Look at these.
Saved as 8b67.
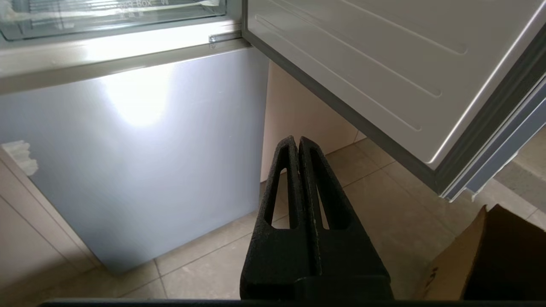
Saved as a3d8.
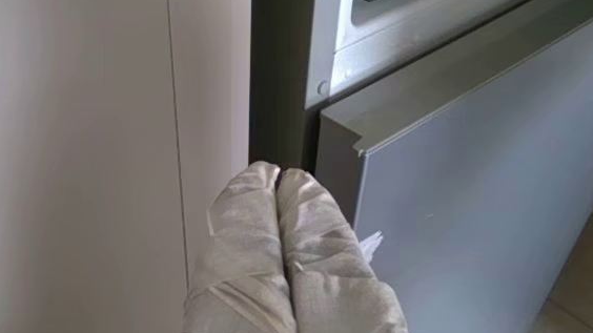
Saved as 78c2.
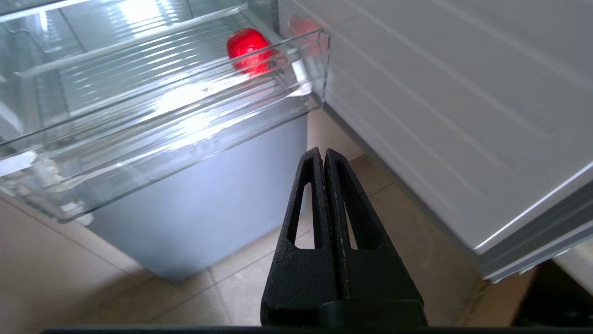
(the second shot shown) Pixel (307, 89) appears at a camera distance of 54.1 cm.
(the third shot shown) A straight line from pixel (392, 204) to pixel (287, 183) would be 57.6 cm long.
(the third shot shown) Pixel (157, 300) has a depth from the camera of 118.5 cm.
